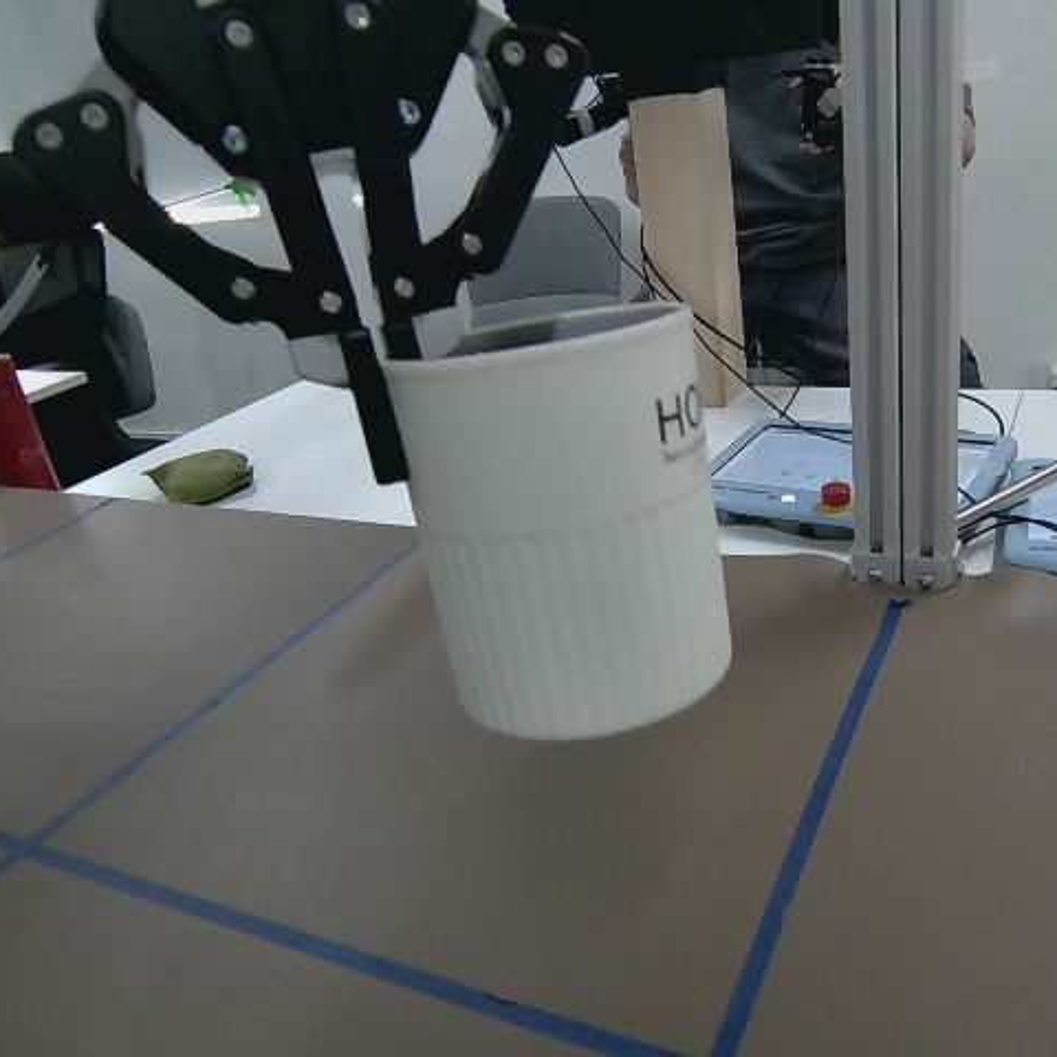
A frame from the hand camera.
1. What is the length of the cup at (551,434) at its widest or tallest, whichever is longer?
4.6 inches
2. What's the minimum gripper opening that fits around the cup at (551,434)?
3.0 inches
3. What depth does the camera see the cup at (551,434) at?
9.3 inches
